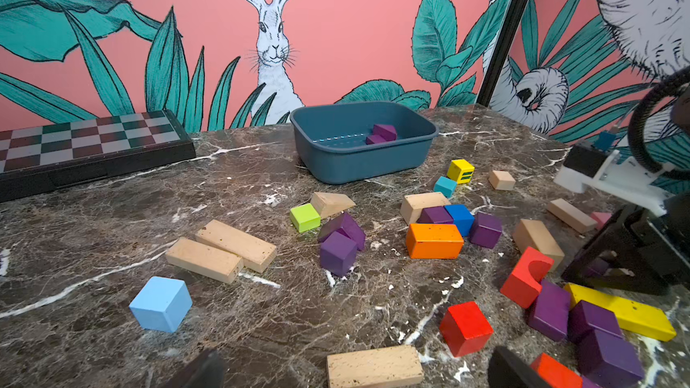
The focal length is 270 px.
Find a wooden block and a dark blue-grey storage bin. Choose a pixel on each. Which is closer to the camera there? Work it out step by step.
Wooden block: pixel (386, 368), depth ≈ 21.4 cm
Dark blue-grey storage bin: pixel (337, 155), depth ≈ 39.4 cm
Comparison: 21.4 < 39.4
Answer: wooden block
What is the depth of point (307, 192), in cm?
40.2
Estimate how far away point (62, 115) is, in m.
0.445
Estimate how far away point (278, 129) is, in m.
0.566
